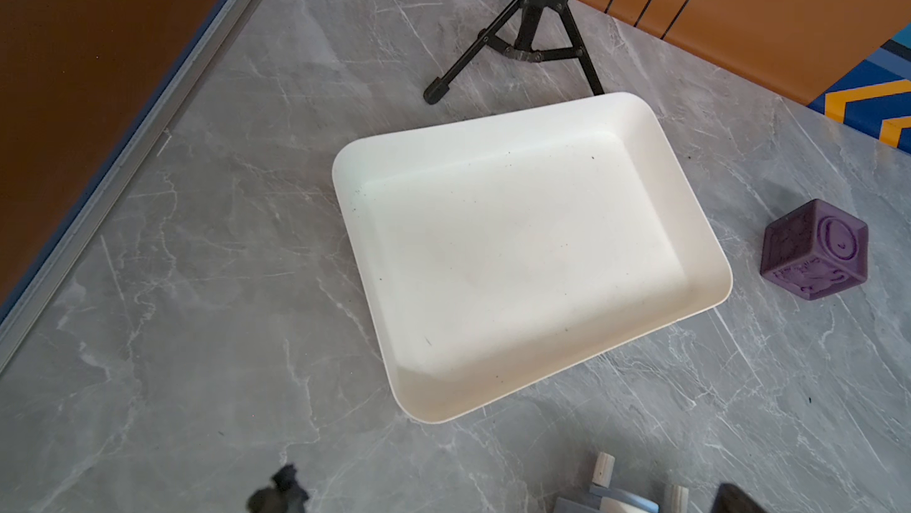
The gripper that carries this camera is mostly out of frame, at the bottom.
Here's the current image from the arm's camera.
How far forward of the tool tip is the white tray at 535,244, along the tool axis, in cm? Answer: The white tray at 535,244 is 25.4 cm ahead.
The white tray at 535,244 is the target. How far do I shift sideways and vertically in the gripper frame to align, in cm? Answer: Move the gripper 1.8 cm right and 4.9 cm down.
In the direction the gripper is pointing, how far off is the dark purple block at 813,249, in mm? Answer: 255 mm from the fingertips.
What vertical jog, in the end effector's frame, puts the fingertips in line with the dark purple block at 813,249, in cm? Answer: Shift 5.4 cm down.
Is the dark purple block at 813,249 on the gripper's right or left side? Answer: right
